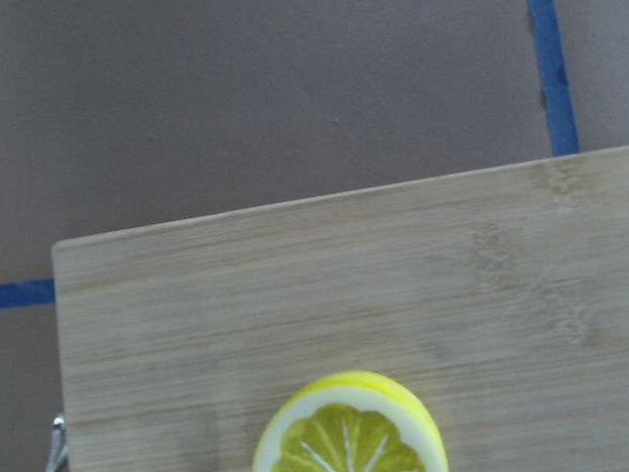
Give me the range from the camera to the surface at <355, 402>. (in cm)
14.0 centimetres.
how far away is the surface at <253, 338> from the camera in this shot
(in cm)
16.6 centimetres.
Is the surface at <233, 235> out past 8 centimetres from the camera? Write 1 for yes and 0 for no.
1
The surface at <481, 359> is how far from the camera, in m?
0.160 metres.
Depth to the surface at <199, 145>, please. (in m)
0.192 metres.
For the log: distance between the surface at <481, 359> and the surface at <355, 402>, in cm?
5.0 centimetres.
